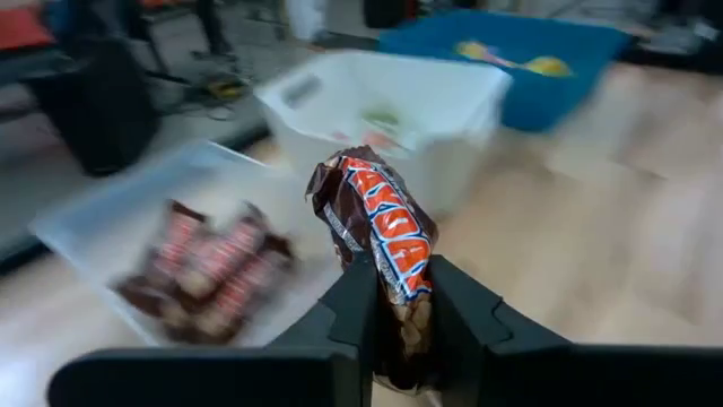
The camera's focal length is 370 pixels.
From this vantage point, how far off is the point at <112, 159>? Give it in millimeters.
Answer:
Around 2055 millimeters.
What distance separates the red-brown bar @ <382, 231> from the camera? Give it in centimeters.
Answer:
Around 10.0 centimeters.
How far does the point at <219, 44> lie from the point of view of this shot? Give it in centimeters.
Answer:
Around 344.4 centimeters.
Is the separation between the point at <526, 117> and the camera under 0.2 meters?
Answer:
No.
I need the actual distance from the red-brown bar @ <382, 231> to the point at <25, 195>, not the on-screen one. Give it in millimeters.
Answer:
Around 2615 millimeters.
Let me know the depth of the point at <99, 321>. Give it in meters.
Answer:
Around 0.250 meters.
